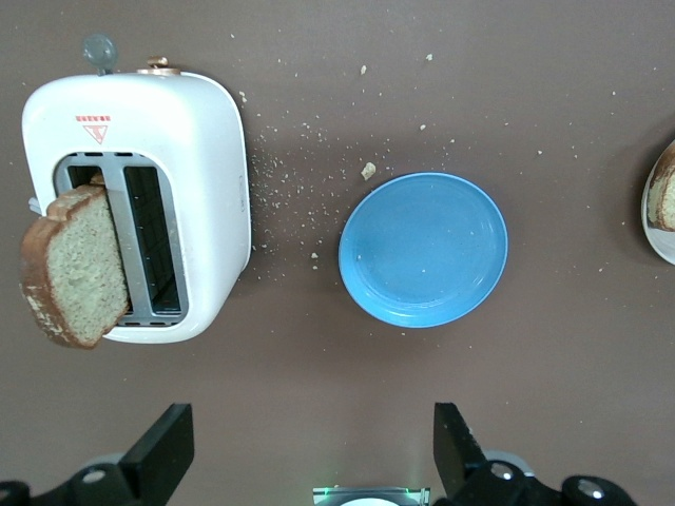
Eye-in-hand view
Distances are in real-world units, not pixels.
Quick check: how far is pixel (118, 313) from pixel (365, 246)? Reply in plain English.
In the real scene, pixel (118, 313) and pixel (365, 246) are separated by 27.1 centimeters, point to point.

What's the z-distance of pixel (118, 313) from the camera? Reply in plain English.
The camera's distance to pixel (118, 313) comes out to 33.8 centimeters.

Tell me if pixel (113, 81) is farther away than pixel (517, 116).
No

